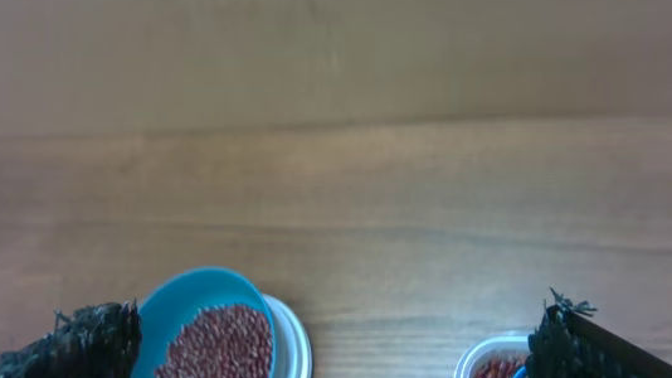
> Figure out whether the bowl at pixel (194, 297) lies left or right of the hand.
left
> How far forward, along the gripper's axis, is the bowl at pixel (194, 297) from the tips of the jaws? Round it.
approximately 26 centimeters
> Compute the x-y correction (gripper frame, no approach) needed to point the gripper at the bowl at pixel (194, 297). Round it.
16 centimeters left; 22 centimeters down
